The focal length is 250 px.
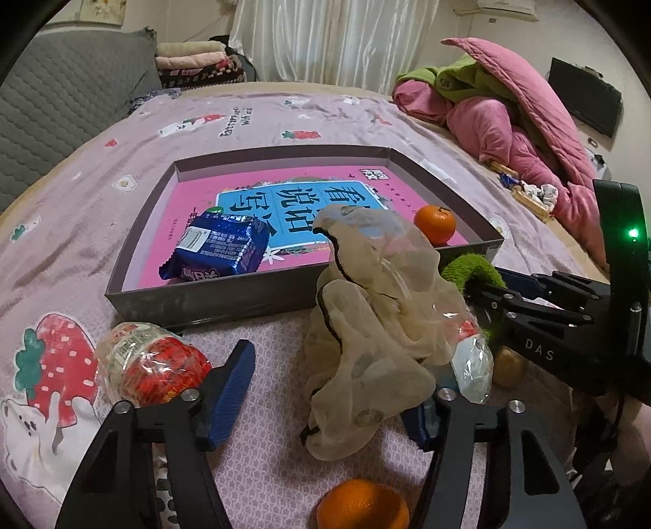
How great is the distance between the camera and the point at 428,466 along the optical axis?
0.10 m

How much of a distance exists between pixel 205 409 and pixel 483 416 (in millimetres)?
94

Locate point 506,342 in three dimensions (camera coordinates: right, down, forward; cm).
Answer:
(10.7, 3.6, 11.3)

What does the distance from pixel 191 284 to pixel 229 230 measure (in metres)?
0.05

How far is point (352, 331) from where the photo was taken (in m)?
0.08

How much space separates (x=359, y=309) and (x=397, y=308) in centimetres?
1.3

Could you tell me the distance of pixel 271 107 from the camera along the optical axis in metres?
0.55

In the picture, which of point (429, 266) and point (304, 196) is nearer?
point (429, 266)

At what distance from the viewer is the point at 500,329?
119 mm

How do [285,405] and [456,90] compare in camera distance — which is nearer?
[285,405]

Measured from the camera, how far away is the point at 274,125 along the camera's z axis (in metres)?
0.44

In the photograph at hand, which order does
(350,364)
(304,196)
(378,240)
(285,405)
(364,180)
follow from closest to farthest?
(350,364), (378,240), (285,405), (304,196), (364,180)

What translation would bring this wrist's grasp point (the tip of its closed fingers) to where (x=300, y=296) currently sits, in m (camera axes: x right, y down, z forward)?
(-0.012, -0.025, 0.017)

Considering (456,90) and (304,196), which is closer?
(304,196)

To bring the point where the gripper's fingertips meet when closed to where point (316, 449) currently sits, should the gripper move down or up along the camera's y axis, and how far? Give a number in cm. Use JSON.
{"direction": "down", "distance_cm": 2.8}

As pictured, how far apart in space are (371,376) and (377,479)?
76 mm

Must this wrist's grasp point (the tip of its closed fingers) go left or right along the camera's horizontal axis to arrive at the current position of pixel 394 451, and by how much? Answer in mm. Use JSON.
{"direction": "right", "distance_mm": 38}

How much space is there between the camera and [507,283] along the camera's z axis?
0.555ft

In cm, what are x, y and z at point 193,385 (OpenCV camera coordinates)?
(-5.3, 4.3, 8.7)

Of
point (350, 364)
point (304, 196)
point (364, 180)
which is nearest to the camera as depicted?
point (350, 364)

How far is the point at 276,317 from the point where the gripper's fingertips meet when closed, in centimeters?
3.5

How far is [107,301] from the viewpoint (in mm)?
138

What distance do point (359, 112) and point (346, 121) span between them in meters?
0.12

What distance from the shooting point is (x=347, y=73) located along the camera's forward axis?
202.3 centimetres

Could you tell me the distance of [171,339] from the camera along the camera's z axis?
9.6 cm

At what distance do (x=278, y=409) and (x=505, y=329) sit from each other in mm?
132

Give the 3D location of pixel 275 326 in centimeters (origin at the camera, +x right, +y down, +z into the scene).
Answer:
(-2.7, 2.8, 14.5)
